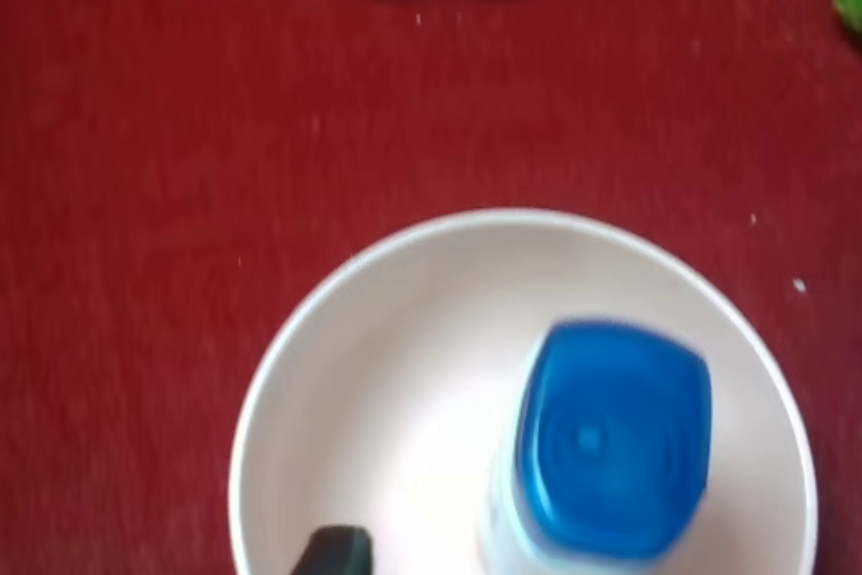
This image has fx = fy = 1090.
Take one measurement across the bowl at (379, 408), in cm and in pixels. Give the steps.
True size ~ 14.0 cm
Opposite edges: (234, 442), (807, 442)
Size in the image = 807 - 234 = 573 px
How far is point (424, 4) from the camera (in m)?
0.379
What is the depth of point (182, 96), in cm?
36.7
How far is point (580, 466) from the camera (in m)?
0.177
